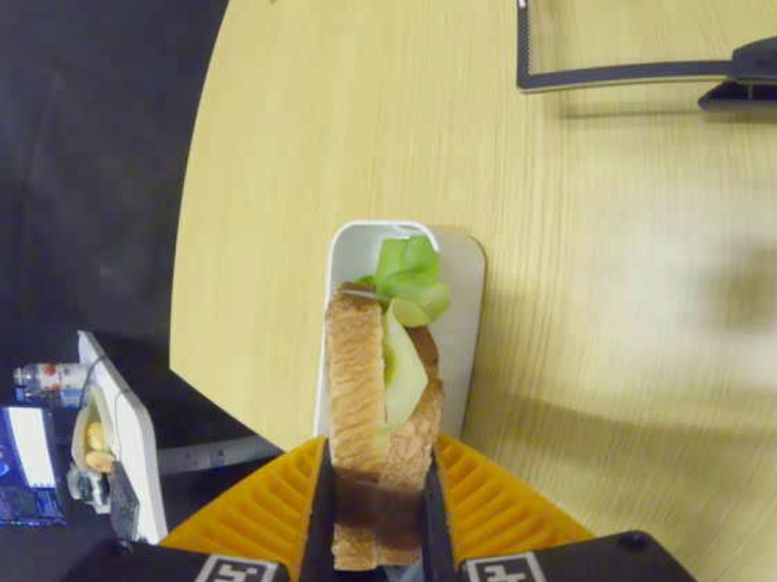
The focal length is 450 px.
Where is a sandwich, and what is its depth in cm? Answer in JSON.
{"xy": [374, 392], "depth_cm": 12.0}
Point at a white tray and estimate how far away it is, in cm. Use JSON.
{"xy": [356, 240], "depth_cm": 22.7}
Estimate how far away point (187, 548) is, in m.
0.072
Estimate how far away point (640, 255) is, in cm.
16.6
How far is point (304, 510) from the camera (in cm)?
9.4
